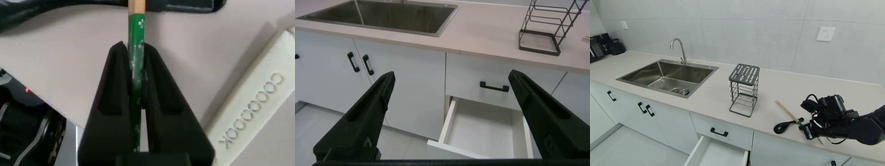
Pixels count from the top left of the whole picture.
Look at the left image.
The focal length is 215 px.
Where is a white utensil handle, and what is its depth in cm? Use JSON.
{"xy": [257, 115], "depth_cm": 13.4}
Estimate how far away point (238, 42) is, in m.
0.142
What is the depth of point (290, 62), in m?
0.133
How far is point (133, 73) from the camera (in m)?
0.109
